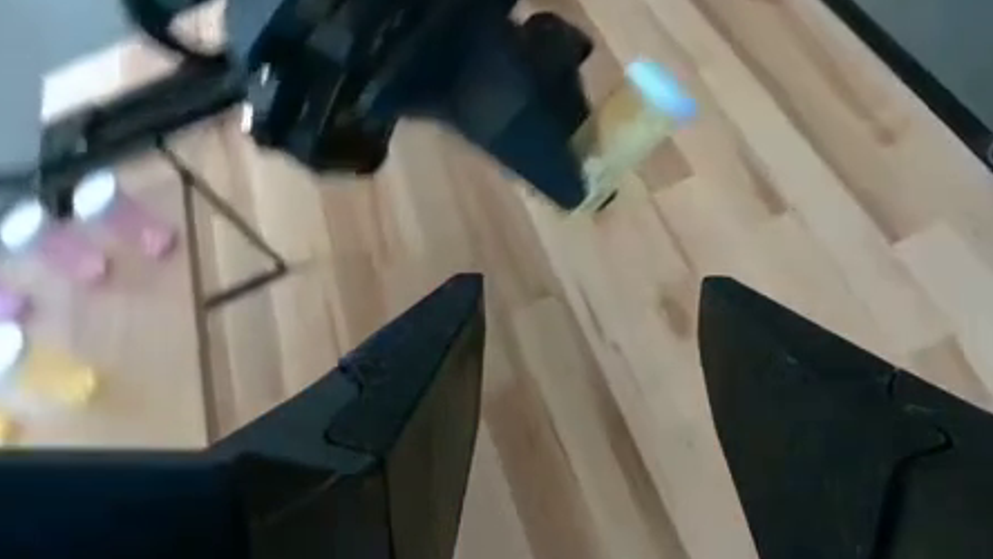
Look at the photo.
Q: If paint floods the photo upward from the bottom, does the light blue cap located at (665, 97) stay clear of it longer than the pink bottle located at (34, 235)?
A: yes
Q: If the pink bottle located at (34, 235) drifted to the left in the image and the light blue cap located at (665, 97) didn't move, would the two get closer horizontally?
A: no
Q: Does the pink bottle located at (34, 235) fail to be nearer the camera than the light blue cap located at (665, 97)?
A: yes
Q: If a pointer moved straight across the picture from right to left, would it pass the pink bottle located at (34, 235) before the light blue cap located at (665, 97)?
A: no
